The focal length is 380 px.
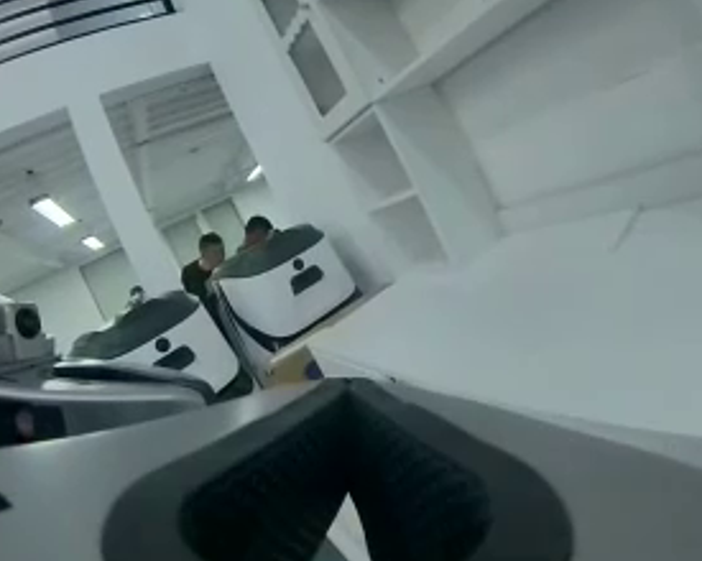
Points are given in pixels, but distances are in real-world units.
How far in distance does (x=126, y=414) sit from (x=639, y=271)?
2.296 feet

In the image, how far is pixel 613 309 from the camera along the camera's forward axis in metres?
0.525

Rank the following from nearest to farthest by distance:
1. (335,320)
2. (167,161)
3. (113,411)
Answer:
(113,411), (335,320), (167,161)

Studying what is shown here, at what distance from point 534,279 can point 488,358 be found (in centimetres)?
25.2

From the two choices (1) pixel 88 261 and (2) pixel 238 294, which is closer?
(2) pixel 238 294

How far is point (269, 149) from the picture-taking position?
2183 millimetres

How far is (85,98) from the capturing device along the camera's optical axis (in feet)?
6.331

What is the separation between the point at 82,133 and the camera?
6.345 ft

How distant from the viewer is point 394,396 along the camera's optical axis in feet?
0.364

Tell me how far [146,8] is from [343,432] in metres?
3.387

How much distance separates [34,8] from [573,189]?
3.416 m

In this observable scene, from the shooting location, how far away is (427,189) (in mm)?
959

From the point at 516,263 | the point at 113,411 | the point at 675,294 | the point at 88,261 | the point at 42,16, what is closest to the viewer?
the point at 113,411

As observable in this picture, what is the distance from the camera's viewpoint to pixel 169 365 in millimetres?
1314

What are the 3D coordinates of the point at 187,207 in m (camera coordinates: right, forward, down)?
(-1.854, 4.108, -0.770)

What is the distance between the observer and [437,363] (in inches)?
26.59

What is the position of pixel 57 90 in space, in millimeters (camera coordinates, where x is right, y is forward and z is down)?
(-1856, 1848, -1088)

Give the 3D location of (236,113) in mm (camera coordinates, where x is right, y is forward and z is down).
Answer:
(-781, 2341, -1095)

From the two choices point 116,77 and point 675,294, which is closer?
point 675,294

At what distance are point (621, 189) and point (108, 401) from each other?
3.173 feet

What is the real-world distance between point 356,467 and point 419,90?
1045 millimetres

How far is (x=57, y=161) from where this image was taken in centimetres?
272.8

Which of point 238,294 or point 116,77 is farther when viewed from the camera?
point 116,77
